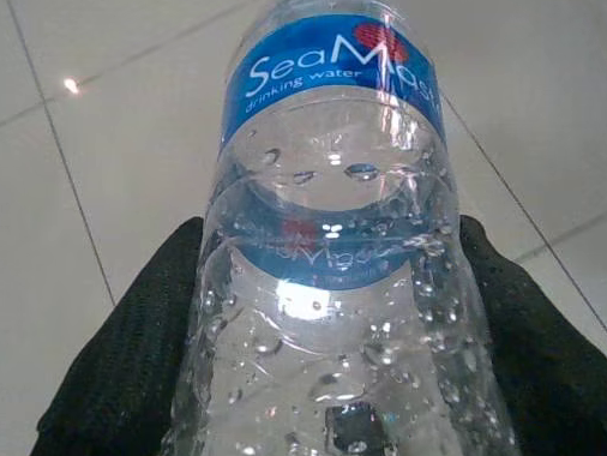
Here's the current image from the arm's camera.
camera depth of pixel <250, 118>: 0.095 metres.
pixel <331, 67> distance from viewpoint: 0.093 metres.
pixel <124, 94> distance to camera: 0.808 metres.
